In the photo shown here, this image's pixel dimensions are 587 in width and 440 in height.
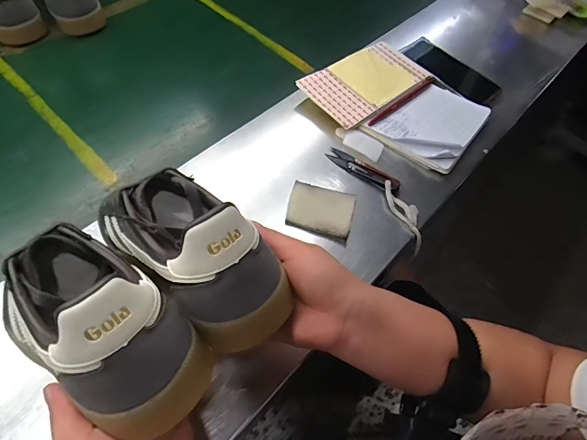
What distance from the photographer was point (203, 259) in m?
0.241

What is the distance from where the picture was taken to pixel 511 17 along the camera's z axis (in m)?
0.770

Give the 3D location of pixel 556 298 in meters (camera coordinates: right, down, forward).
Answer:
(0.841, 0.251, 1.236)

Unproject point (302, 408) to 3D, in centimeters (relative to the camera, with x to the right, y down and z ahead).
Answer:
(1.3, 25.1, 54.1)

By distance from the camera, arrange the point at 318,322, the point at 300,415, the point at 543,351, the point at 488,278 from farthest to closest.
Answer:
the point at 488,278
the point at 300,415
the point at 543,351
the point at 318,322

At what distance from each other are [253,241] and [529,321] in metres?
1.313

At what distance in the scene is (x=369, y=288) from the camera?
29.9 centimetres

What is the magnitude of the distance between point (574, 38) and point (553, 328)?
2.951 feet

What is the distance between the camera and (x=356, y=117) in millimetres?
538

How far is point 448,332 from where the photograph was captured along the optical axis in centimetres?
30.6

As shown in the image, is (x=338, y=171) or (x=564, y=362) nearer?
(x=564, y=362)

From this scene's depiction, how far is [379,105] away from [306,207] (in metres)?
0.202

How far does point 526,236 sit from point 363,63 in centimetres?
94.8

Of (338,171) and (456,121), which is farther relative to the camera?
(456,121)

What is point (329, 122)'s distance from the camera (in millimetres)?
541

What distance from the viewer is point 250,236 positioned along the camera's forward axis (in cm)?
25.5

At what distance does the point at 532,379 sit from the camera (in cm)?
29.5

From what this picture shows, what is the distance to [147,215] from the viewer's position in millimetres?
293

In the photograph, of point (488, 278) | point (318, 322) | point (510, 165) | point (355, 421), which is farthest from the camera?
point (510, 165)

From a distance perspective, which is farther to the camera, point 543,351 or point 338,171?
point 338,171

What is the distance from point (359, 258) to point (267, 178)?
5.96 inches

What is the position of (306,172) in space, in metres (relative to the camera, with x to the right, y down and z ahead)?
(0.017, -0.060, 0.505)

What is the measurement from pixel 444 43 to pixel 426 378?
1.912 ft
